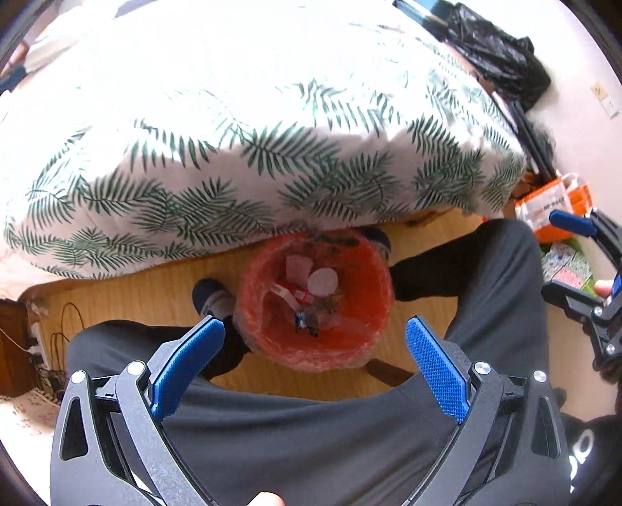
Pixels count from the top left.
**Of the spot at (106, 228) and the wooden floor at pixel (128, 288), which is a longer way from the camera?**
the wooden floor at pixel (128, 288)

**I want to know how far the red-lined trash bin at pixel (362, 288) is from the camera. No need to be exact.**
59 centimeters

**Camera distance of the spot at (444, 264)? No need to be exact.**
40 centimeters

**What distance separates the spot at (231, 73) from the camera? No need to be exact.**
24 centimeters

